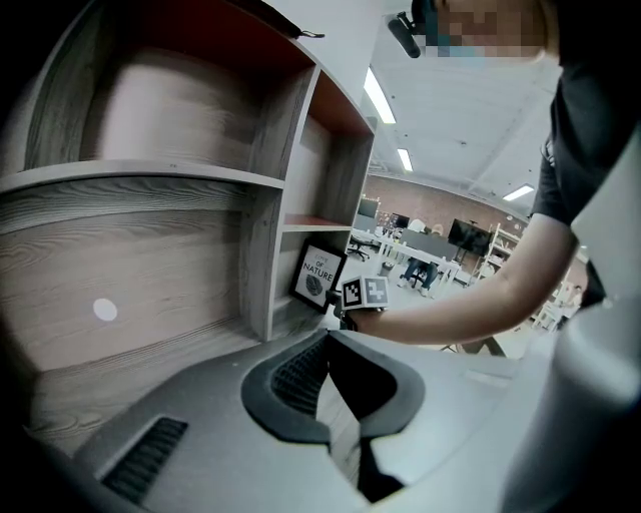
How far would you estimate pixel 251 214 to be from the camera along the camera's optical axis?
0.270 meters

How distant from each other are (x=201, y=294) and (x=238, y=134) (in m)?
0.339

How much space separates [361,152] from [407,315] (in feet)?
1.417

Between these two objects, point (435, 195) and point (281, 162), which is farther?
point (435, 195)

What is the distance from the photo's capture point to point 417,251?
2.082 meters

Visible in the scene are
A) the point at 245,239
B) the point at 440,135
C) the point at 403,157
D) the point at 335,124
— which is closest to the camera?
the point at 245,239

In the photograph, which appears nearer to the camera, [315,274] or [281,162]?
[281,162]

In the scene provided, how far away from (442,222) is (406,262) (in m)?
1.645

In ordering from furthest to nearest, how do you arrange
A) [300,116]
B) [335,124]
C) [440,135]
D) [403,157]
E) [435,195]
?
[435,195]
[403,157]
[440,135]
[335,124]
[300,116]

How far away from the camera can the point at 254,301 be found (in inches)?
12.26

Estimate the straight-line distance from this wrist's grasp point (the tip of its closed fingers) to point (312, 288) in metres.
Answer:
0.393

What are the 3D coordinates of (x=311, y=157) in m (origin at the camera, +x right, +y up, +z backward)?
(-0.032, 0.272, -0.382)

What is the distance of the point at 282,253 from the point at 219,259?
0.182m

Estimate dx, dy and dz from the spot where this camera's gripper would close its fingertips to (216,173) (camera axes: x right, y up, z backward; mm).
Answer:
(-122, 140, -21)

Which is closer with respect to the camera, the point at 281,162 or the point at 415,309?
the point at 281,162

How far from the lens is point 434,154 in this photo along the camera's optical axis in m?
2.687

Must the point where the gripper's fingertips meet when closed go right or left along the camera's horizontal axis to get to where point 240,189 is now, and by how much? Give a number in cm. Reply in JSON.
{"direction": "left", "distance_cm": 17.2}

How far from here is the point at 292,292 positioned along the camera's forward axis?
528 millimetres

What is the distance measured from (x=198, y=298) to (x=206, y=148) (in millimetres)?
301

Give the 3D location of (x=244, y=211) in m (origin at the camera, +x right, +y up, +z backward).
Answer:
(-0.162, 0.088, -0.286)

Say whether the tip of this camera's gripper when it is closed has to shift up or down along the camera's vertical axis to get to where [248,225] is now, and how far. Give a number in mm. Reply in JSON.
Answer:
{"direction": "up", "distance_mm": 111}

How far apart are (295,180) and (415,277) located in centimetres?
307.0

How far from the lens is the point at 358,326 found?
30.7 cm

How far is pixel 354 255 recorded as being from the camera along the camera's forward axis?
3759 millimetres

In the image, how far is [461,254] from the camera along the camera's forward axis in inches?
136.11

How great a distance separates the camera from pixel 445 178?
333.4cm

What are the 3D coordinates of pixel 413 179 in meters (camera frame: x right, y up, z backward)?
(2.719, 2.267, -3.923)
